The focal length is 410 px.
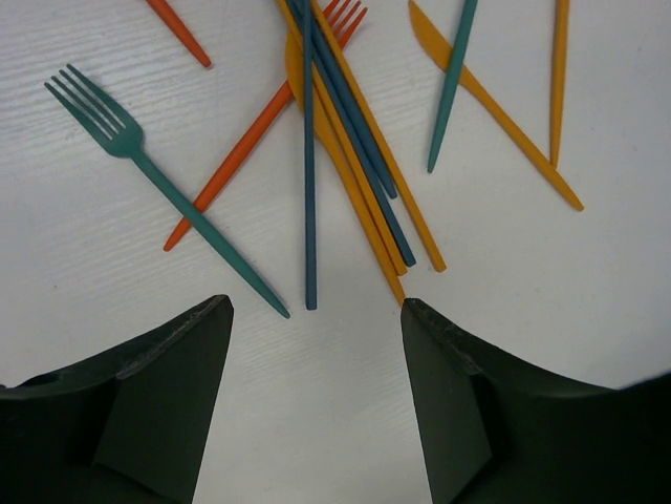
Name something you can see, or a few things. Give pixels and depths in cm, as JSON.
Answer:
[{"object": "fork", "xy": [132, 142], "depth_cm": 22.3}]

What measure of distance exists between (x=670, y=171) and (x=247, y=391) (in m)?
0.36

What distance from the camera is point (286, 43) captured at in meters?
0.23

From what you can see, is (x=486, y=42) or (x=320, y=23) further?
(x=486, y=42)

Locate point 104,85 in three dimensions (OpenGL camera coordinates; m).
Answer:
(-0.121, 0.092, -0.216)

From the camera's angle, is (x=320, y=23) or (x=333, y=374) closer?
(x=320, y=23)

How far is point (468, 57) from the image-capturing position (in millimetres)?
259

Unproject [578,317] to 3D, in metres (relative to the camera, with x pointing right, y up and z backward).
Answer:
(0.196, -0.047, -0.323)

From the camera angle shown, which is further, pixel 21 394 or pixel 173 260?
pixel 173 260

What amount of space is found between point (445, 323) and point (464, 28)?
0.21 meters

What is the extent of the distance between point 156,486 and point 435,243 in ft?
0.75

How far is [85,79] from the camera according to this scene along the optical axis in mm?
210

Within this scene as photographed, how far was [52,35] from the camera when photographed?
0.21 metres

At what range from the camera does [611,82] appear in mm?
286

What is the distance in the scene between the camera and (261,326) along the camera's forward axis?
264mm

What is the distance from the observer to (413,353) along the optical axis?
0.429 feet

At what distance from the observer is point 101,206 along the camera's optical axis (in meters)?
0.23

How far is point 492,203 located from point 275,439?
0.22 m
